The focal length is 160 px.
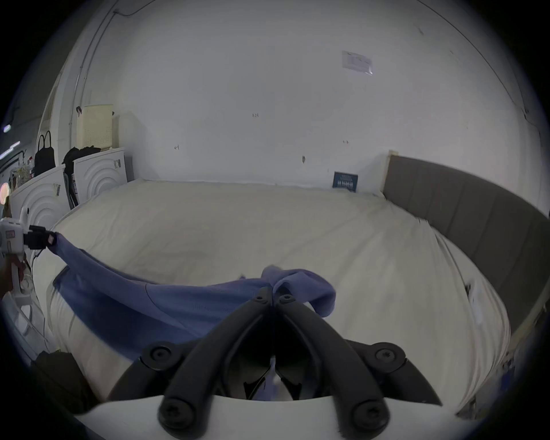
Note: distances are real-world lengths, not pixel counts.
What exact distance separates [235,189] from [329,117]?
760 mm

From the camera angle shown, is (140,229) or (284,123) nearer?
(140,229)

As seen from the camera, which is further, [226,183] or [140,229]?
[226,183]

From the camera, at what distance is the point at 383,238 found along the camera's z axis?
1.414 feet

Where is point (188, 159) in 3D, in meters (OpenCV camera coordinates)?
(-0.672, -0.470, 1.099)

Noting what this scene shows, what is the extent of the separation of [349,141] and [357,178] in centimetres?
26.2

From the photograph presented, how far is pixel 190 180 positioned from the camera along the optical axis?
1.167m

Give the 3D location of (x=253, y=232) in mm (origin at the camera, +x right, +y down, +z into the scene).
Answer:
(-60, 34, 456)

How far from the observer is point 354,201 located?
0.778 metres

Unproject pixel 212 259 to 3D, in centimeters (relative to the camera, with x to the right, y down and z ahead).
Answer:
(-14.1, 8.8, 34.2)

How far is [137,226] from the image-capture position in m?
0.433

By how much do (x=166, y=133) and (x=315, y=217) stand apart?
4.338ft

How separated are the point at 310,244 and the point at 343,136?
34.81 inches

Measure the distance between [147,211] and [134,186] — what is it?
66.1 centimetres

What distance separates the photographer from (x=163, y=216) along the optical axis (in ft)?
1.674

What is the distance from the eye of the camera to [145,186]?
907mm

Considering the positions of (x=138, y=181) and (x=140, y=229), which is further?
(x=138, y=181)

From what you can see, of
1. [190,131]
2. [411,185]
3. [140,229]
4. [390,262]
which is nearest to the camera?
[390,262]

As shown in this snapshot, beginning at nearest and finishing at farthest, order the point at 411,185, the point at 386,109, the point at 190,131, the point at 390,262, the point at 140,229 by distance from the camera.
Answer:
1. the point at 390,262
2. the point at 140,229
3. the point at 411,185
4. the point at 386,109
5. the point at 190,131

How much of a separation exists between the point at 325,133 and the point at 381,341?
1089 millimetres

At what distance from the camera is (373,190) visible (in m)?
1.036

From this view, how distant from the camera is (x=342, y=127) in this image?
2.963 feet

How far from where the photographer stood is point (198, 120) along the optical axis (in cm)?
96.4
